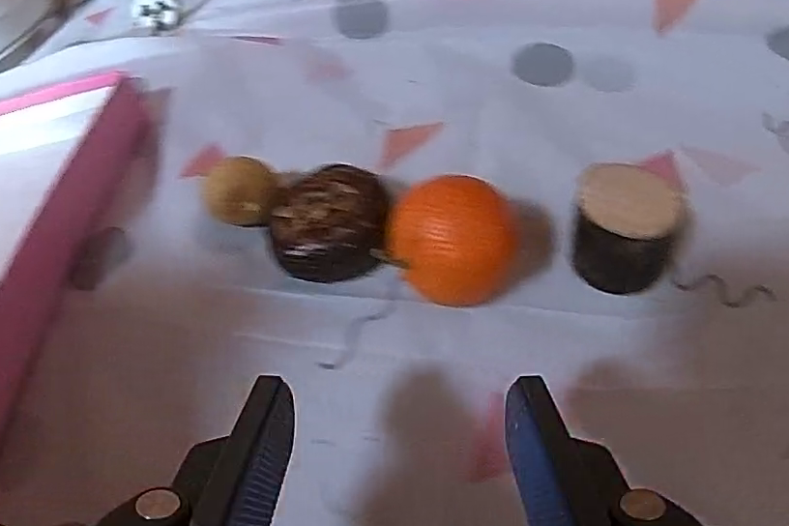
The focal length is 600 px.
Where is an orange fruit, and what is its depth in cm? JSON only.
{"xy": [451, 243], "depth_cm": 16.4}
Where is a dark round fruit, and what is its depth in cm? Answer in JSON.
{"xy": [327, 217], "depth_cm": 18.6}
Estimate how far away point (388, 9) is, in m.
0.294
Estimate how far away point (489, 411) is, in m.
0.155
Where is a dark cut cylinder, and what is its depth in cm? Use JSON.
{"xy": [628, 221], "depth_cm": 16.6}
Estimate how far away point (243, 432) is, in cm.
9.3
